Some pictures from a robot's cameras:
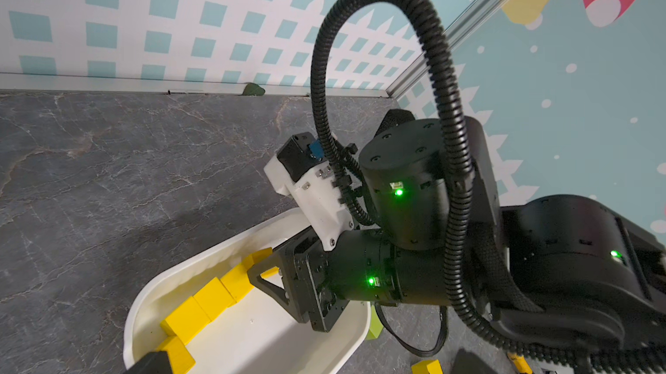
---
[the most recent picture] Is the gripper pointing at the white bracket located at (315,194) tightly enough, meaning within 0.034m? Yep.
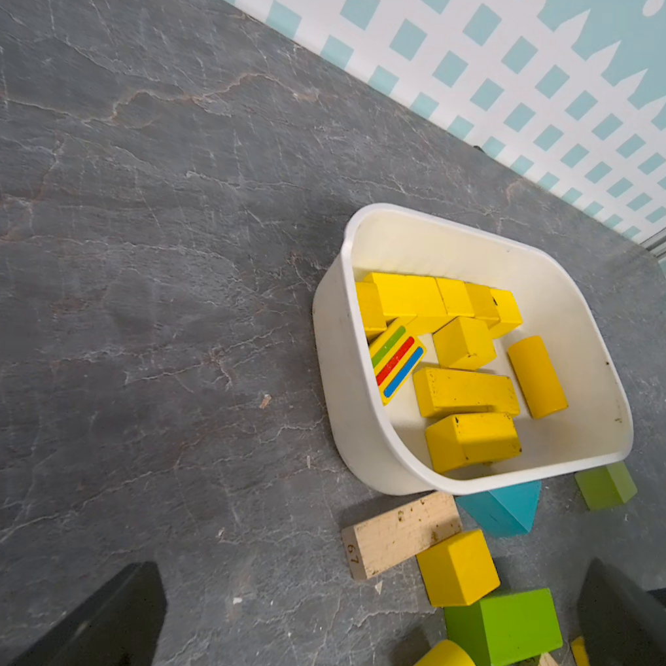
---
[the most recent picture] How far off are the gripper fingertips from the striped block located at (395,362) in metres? approx 0.176m
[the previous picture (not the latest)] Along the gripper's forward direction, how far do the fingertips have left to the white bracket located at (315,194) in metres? Roughly 0.158m.
